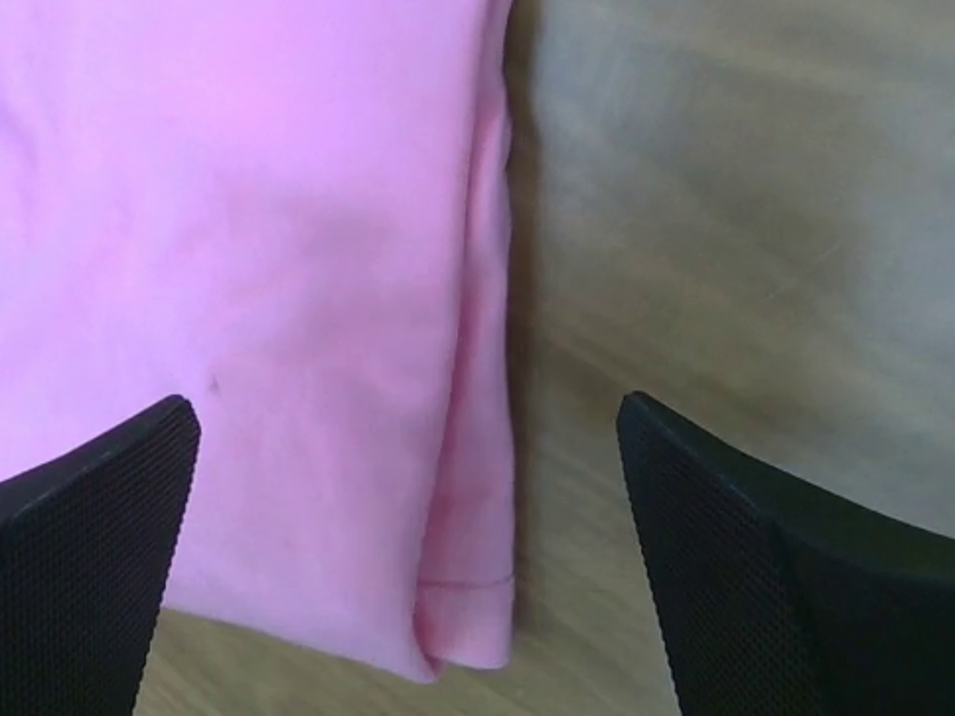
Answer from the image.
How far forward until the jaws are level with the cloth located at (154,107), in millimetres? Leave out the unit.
94

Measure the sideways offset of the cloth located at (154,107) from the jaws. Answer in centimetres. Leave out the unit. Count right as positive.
-6.8

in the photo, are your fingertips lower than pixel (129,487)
no

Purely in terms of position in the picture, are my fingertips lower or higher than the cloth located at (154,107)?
lower

